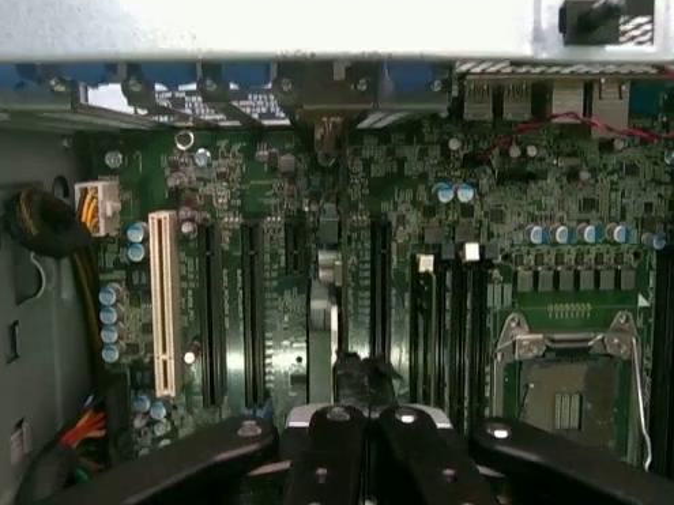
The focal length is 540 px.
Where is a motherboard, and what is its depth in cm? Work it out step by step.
Pixel: (471, 247)
Endpoints: (99, 263), (655, 271)
Apparent size = √((655 − 99)² + (271 − 263)²) = 556 px
True size ≈ 27.4 cm
Depth = focal length × true size / apparent size = 540 × 27.4 / 556 = 26.6 cm
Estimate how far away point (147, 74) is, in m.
0.133
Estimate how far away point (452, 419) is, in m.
0.267
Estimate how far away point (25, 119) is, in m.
0.176
